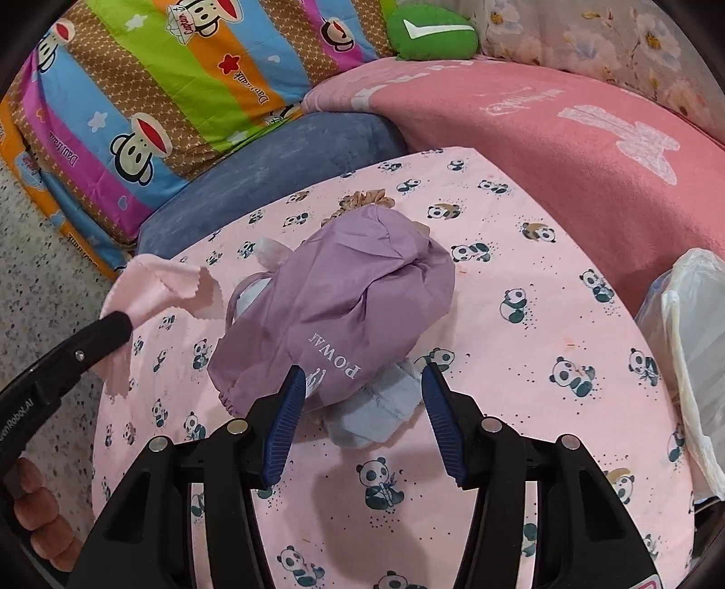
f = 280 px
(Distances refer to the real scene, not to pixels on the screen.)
| Euclidean the spot at pixel (335, 437)–the spot at pixel (355, 234) | 0.119 m. |
| range to the spot at pixel (355, 234) | 0.162 m. |
| the spot at pixel (163, 212) z distance from camera | 0.614 m. |
| estimated depth of the spot at pixel (374, 480) | 0.152 m. |
| the spot at pixel (335, 437) distance to camera | 0.149 m. |
